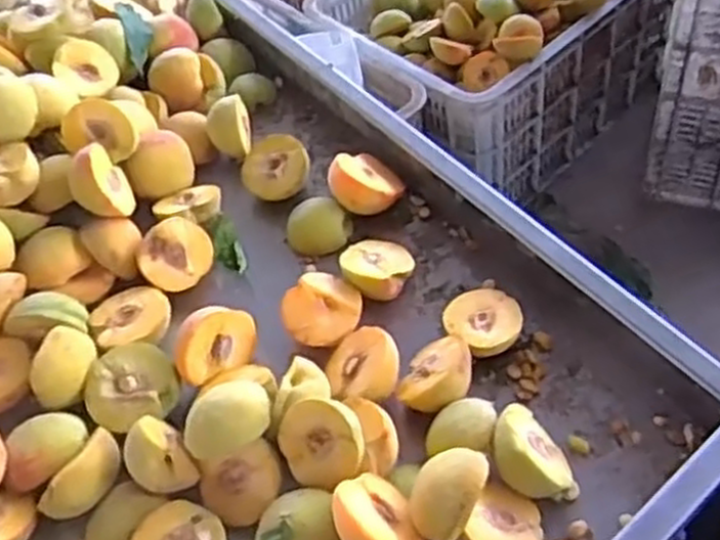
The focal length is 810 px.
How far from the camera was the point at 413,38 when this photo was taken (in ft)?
3.681

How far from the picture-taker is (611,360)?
62.8 centimetres

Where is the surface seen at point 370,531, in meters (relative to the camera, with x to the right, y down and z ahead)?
(0.008, 0.152, 0.492)

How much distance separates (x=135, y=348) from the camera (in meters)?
0.642

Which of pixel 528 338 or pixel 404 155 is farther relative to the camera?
pixel 404 155

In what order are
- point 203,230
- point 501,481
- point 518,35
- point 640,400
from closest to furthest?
point 501,481 < point 640,400 < point 203,230 < point 518,35

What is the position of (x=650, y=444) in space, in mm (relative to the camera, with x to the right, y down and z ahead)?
(208, 124, 572)

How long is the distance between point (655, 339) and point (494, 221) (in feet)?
0.535

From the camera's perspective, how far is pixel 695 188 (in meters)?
1.143

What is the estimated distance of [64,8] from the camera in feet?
2.761

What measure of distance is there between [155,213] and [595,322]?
39.2 centimetres

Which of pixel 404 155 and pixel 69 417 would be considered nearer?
pixel 69 417

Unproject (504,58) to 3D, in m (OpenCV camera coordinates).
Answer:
(0.192, -0.280, 1.043)

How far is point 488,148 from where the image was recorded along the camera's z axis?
1.094 metres

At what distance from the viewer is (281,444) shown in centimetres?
56.8

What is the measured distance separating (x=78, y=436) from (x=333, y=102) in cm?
38.0

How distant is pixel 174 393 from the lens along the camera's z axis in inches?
24.77

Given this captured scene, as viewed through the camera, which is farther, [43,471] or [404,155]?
[404,155]

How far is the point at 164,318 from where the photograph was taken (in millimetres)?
670

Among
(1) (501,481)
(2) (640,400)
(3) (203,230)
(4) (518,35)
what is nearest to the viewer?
(1) (501,481)

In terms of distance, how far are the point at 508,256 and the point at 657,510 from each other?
0.246 metres

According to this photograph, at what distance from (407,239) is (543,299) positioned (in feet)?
0.448

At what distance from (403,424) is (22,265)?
1.124ft
